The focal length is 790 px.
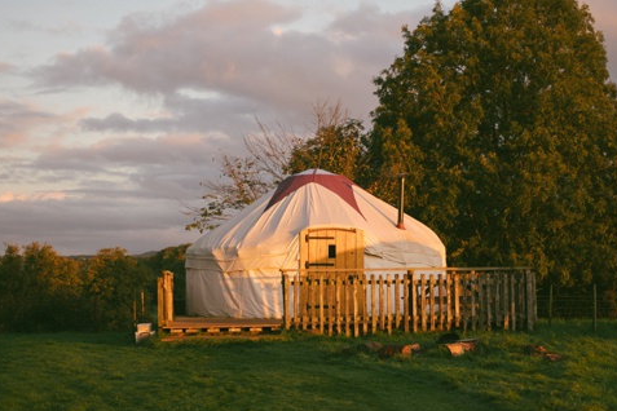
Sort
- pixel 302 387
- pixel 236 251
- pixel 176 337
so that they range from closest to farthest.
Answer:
pixel 302 387 → pixel 176 337 → pixel 236 251

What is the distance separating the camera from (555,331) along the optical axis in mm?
14856

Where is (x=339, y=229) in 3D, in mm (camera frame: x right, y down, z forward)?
(680, 522, 17321)

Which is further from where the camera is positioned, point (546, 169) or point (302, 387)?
point (546, 169)

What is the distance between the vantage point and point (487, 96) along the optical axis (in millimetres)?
24734

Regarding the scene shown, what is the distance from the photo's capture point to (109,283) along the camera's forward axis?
19.2 metres

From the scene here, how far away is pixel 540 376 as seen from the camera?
900cm

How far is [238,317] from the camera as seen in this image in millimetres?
16995

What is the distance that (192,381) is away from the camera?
9431mm

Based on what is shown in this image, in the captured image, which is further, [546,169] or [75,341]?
[546,169]

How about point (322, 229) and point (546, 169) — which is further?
point (546, 169)

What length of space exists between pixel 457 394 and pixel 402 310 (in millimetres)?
8161

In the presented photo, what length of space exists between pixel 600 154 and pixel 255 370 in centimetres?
1691

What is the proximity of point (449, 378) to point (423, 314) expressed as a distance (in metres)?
6.06

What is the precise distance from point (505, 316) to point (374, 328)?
2.67 meters

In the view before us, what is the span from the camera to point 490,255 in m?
24.2

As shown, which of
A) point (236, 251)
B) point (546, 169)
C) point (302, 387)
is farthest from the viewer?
point (546, 169)

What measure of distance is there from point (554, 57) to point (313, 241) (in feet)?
36.7

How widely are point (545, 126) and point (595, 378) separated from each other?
15537 mm

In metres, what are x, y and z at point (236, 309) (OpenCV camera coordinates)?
(-1.56, 2.25, 17.23)

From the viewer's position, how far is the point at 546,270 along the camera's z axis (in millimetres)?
22669

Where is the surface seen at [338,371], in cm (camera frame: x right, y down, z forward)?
(38, 211, 1012)

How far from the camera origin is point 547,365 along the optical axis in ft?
33.0
